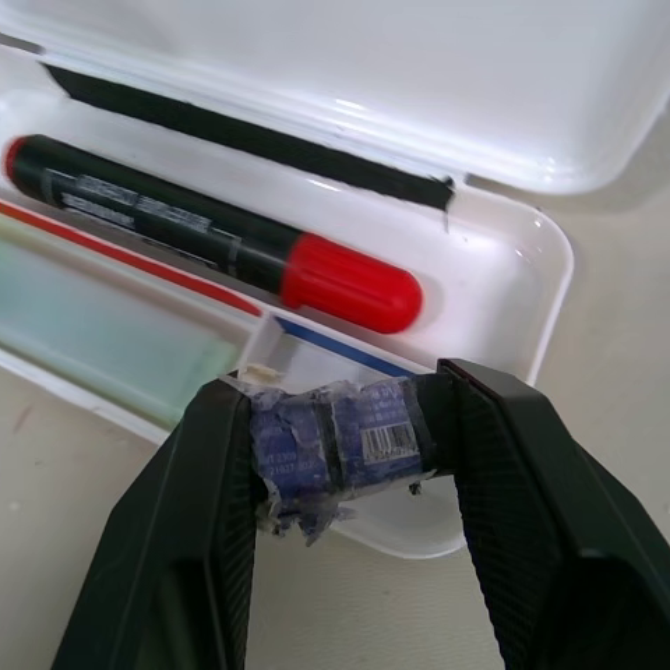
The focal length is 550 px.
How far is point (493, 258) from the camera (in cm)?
14.9
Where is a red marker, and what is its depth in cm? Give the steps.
Position in the image: (218, 237)
Edge pixels: (201, 261), (223, 202)
Size in the image = sqrt((223 - 201)**2 + (261 - 202)**2) = 63 px
True size ~ 1.7 cm
Distance from the camera = focal length * true size / size in the image = 550 * 1.7 / 63 = 14.8 cm
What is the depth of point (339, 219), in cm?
15.8
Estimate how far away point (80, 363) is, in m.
0.145
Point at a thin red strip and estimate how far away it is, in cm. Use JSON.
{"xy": [77, 232], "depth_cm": 15.1}
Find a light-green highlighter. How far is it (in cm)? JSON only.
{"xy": [49, 299], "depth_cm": 15.1}
